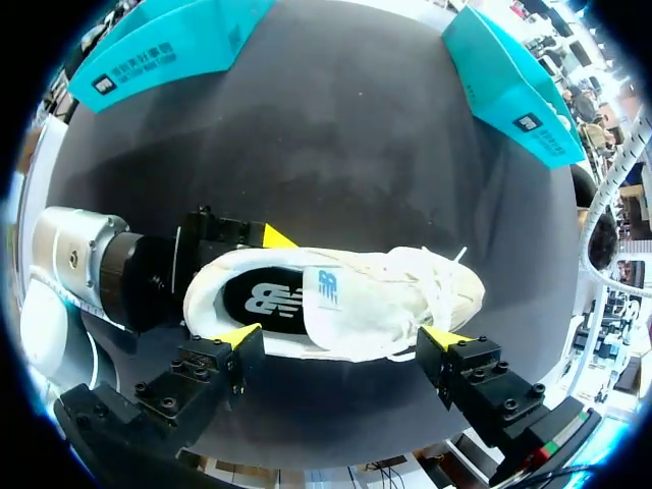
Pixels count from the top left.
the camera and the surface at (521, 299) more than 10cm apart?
yes
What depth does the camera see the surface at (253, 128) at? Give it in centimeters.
21.1cm
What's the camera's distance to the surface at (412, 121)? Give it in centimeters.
25.2cm
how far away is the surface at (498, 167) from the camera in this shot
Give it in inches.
11.3in
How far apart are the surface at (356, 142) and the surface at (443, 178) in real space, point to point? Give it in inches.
5.1in
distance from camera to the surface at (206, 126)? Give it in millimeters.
198mm
